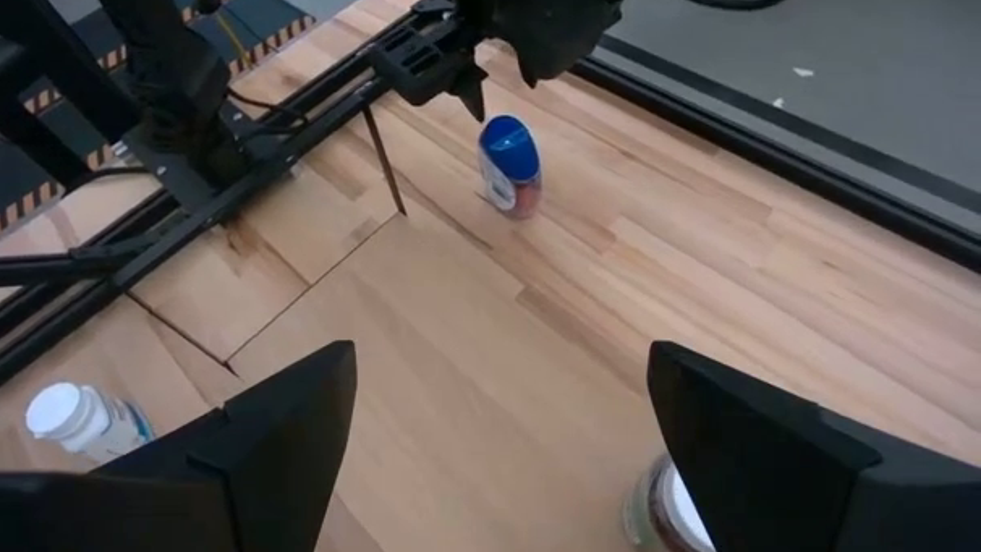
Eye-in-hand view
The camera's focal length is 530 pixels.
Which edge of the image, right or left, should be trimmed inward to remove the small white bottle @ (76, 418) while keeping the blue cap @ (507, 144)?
left

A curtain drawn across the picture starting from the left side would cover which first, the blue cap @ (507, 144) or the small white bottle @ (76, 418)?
the small white bottle

